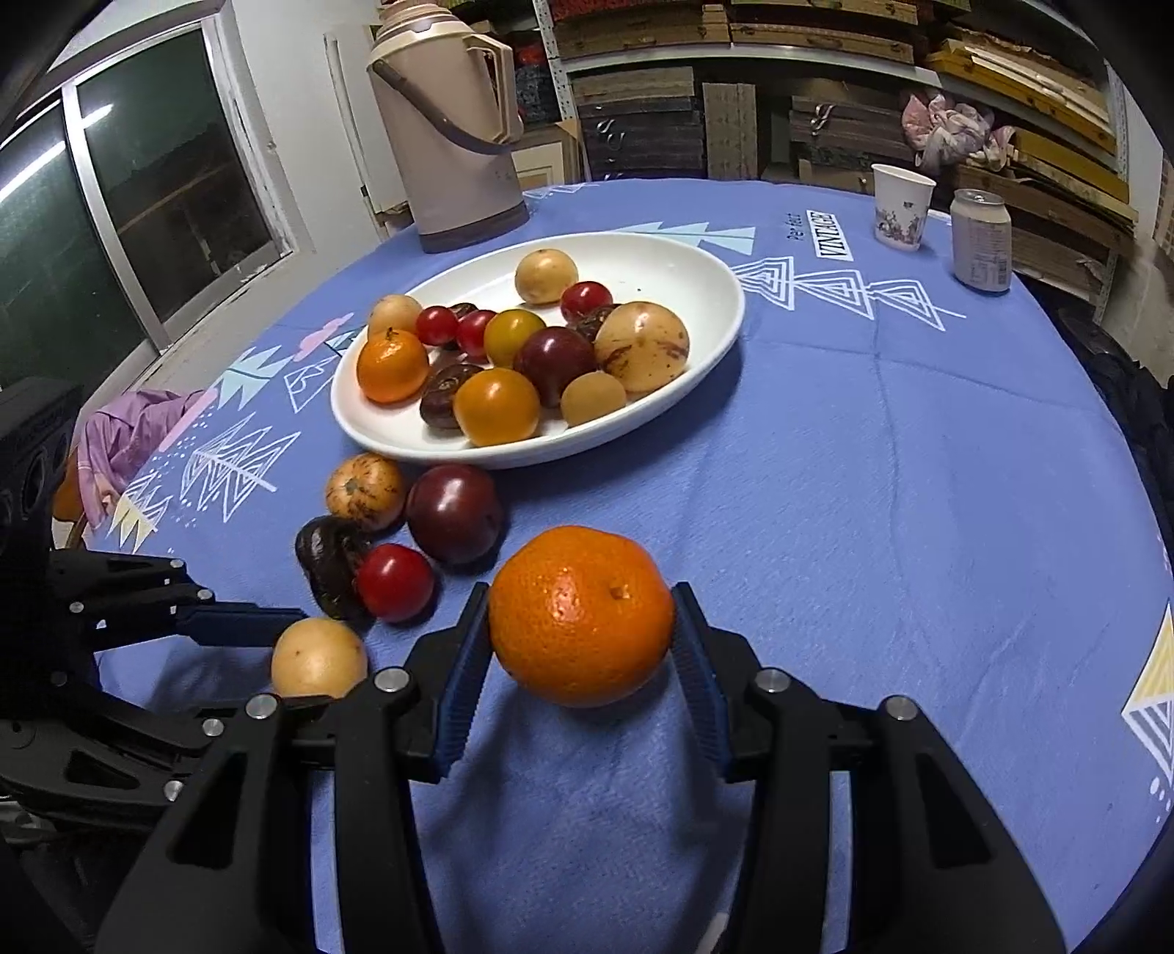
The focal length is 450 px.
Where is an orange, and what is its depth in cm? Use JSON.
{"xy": [580, 613], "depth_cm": 9.7}
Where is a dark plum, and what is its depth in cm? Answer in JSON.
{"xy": [453, 512], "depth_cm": 16.2}
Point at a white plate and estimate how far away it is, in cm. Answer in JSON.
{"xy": [704, 272], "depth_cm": 26.6}
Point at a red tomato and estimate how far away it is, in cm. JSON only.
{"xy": [394, 582], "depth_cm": 15.4}
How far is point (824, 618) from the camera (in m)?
0.137
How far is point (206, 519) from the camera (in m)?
0.244
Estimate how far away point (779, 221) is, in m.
0.400
